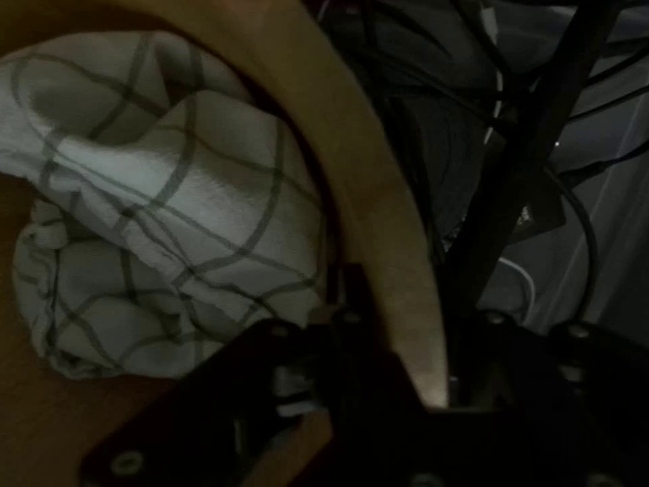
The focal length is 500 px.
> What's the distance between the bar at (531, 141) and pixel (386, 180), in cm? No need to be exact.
roughly 19 centimetres
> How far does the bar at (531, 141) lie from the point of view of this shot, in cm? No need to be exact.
roughly 29 centimetres
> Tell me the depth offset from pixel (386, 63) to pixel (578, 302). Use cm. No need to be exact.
roughly 15 centimetres
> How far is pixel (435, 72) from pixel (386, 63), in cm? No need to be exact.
roughly 4 centimetres
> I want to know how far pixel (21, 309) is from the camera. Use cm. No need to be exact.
roughly 26 centimetres
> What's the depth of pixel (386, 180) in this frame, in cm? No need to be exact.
roughly 13 centimetres
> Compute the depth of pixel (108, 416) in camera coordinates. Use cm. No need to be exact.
roughly 29 centimetres
